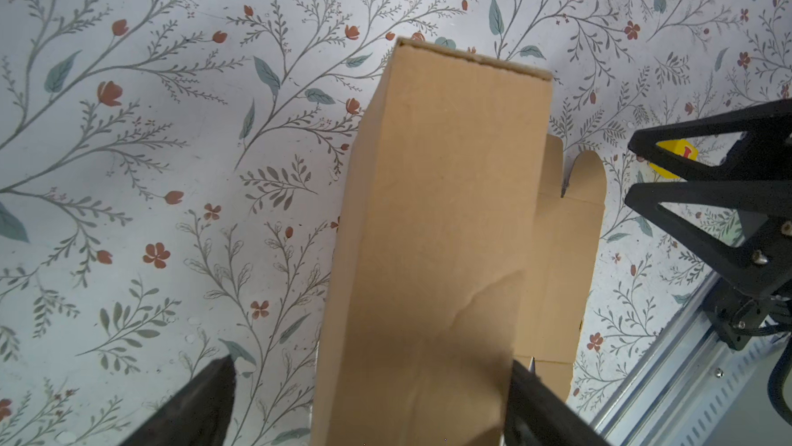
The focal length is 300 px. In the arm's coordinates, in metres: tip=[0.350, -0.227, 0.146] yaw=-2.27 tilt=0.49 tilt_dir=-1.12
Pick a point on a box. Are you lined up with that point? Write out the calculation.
Box: at (434, 247)
Going straight down, the gripper lands at: (368, 374)
Error right in the picture ≈ 0.013 m
Error up in the picture ≈ 0.040 m
Picture right, in the arm's axes = (cos(yaw), sin(yaw)) = (cos(-2.27), sin(-2.27)) = (-0.644, -0.765)
Picture up, in the arm's axes = (-sin(yaw), cos(yaw)) = (0.765, -0.644)
Move = error right × picture right + error up × picture up = 0.013 × (-0.644, -0.765) + 0.040 × (0.765, -0.644) = (0.022, -0.036) m
Goal = tip + move = (0.350, -0.227) + (0.022, -0.036) = (0.372, -0.263) m
Length of the move = √(0.022² + (-0.036)²) = 0.042 m
Lined up (within 0.02 m)? 0.042 ≥ 0.02, so no
